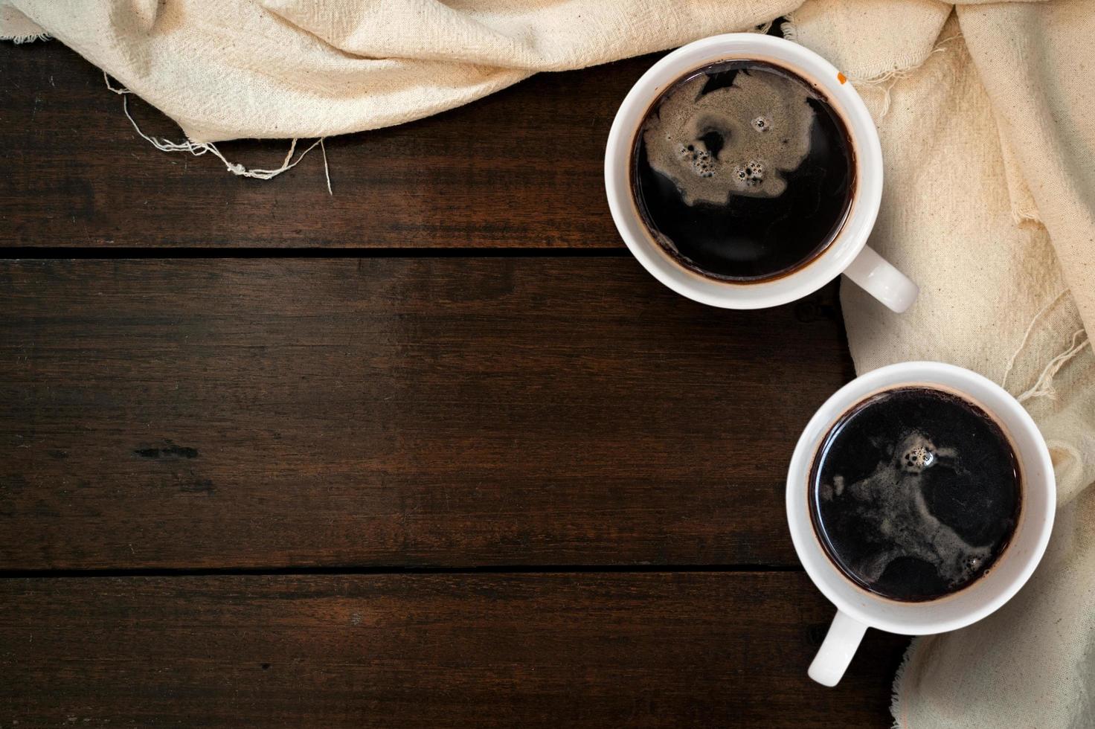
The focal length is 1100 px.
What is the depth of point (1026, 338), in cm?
36.8
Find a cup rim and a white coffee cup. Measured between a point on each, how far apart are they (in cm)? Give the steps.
Cup rim: at (839, 103), depth: about 35.7 cm
White coffee cup: at (951, 603), depth: about 35.2 cm
Difference across the image: about 16.4 cm
Depth difference = 35.7 - 35.2 = 0.5 cm
Distance = sqrt(difference across the image^2 + depth difference^2) = sqrt(16.4^2 + 0.5^2) = 16.4 cm
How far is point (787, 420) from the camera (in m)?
0.38
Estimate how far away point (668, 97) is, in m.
0.36
